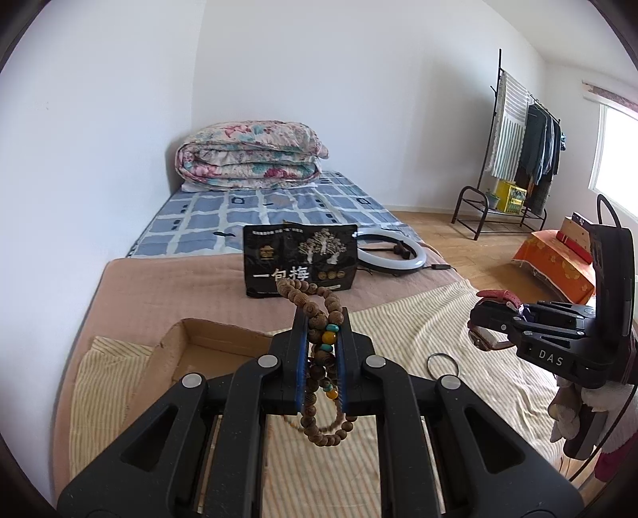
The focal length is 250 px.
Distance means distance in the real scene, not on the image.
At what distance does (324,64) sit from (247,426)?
69.92 inches

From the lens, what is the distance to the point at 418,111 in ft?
5.242

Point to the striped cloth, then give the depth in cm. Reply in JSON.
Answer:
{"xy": [403, 323], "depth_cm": 46.2}

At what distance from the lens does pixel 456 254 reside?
148.1 cm

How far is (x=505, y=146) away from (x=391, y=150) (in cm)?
103.0

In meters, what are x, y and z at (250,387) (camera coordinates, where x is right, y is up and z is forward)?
(-0.020, -0.040, 0.061)

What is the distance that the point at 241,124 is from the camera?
3.337ft

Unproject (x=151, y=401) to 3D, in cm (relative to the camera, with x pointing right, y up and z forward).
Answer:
(-22.5, -20.2, 22.3)

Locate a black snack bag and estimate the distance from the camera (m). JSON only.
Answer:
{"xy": [299, 259], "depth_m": 0.488}

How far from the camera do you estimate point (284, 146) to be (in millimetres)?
1049

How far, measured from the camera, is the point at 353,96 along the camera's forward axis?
1.444m

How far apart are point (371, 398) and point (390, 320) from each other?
43.3cm

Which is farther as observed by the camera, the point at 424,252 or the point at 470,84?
the point at 470,84

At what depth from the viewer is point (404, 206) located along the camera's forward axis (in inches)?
80.19

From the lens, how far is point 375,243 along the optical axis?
0.749 m

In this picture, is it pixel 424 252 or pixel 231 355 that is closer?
pixel 231 355

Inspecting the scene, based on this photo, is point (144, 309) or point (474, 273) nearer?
point (144, 309)

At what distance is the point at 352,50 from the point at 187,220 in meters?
1.522

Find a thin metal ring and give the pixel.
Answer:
(443, 363)

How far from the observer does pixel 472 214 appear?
2.162 metres
